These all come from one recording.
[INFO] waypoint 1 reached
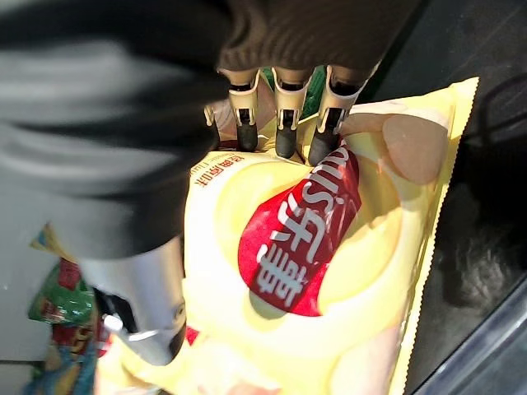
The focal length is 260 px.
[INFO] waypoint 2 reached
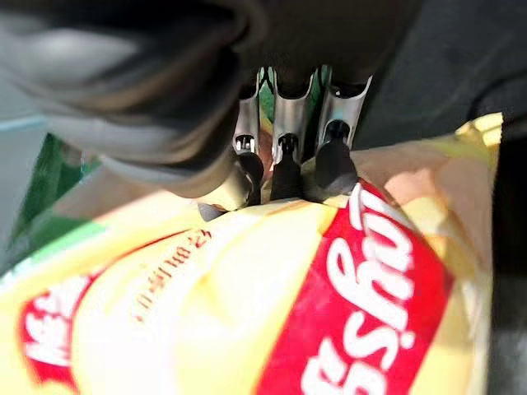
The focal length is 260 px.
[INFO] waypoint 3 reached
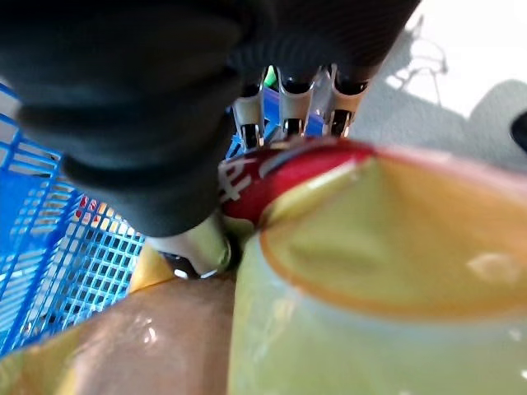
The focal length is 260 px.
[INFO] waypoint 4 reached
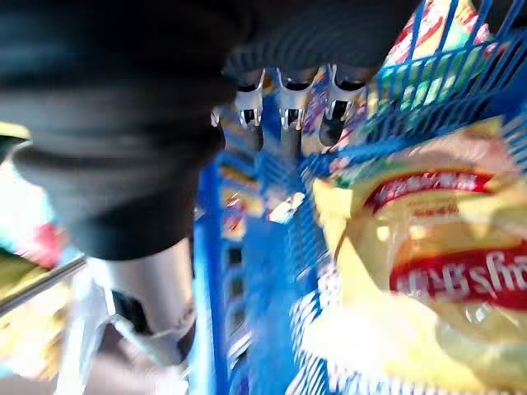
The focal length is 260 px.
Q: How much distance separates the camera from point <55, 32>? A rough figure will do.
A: 33 mm
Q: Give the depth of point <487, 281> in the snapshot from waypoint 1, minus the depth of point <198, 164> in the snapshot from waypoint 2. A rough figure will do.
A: 66 mm
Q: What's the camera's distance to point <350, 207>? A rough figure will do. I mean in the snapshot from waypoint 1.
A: 114 mm
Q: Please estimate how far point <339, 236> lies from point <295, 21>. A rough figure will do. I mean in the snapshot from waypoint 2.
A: 57 mm
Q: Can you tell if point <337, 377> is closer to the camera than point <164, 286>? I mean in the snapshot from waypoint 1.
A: no
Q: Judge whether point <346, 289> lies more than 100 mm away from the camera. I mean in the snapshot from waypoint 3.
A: no
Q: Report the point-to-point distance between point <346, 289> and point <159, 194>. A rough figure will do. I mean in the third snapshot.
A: 59 mm
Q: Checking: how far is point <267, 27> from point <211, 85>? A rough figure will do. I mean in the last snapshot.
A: 23 mm
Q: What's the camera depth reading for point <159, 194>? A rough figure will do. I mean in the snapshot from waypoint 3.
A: 64 mm
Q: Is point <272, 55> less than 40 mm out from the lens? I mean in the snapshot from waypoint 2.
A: no
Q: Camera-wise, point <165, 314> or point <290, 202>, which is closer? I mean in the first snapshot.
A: point <165, 314>
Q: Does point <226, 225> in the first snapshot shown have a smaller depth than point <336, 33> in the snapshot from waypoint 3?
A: no
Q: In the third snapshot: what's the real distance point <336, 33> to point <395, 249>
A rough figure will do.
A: 66 mm
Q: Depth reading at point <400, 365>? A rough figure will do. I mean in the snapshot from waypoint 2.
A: 67 mm
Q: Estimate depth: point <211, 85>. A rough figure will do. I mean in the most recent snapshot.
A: 49 mm
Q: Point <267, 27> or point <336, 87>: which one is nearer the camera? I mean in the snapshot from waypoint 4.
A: point <267, 27>
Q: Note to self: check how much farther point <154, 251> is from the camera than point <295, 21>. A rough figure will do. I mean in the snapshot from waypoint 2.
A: 35 mm
